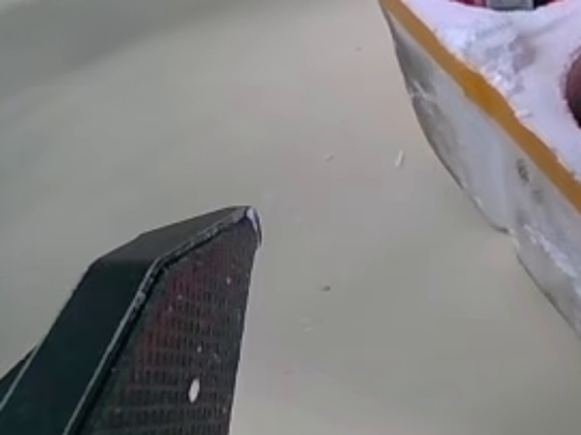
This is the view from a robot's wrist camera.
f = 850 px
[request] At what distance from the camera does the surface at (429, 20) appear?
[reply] Roughly 27.8 centimeters from the viewpoint.
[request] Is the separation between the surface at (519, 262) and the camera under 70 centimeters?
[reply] yes
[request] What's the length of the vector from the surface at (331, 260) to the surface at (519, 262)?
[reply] approx 7.4 centimeters
